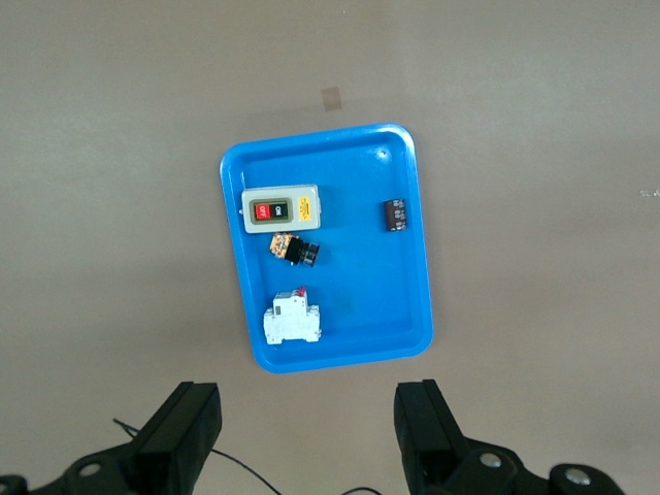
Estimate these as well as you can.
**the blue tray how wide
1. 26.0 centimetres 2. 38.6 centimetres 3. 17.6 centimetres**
1

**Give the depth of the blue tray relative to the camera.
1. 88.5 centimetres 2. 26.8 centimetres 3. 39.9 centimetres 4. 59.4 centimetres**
4

